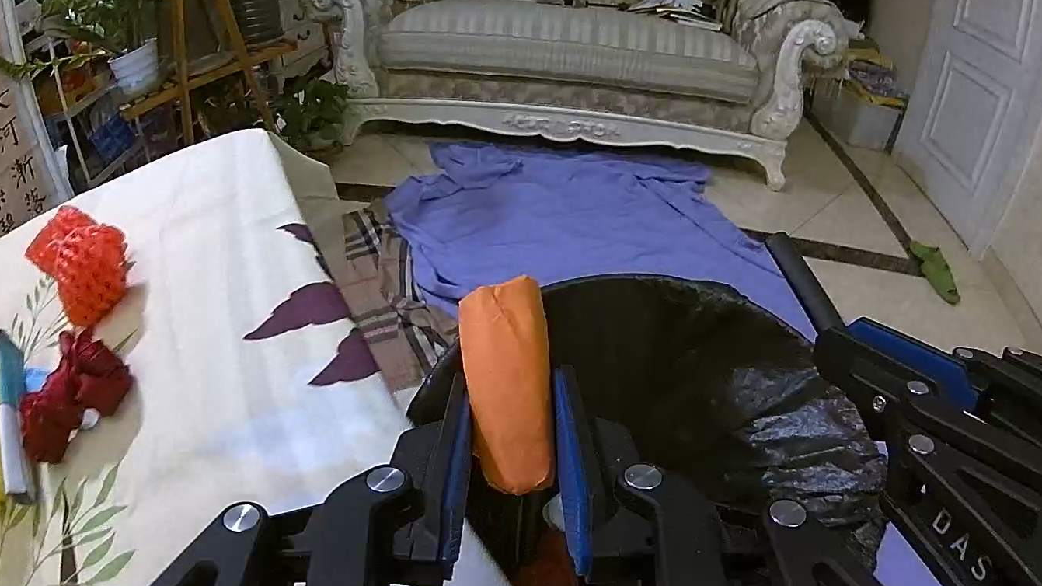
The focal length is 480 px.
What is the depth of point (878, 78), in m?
1.814
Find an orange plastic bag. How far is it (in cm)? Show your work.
Position in the image: (503, 338)
Edge pixels: (496, 285), (523, 492)
Span in the image = √((523 − 496)² + (492 − 285)²) = 209 px
Actual span ≈ 5.0 cm
Distance from the camera = focal length × actual span / span in the image = 480 × 5.0 / 209 = 11.5 cm
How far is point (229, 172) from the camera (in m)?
0.294
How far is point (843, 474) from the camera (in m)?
0.209
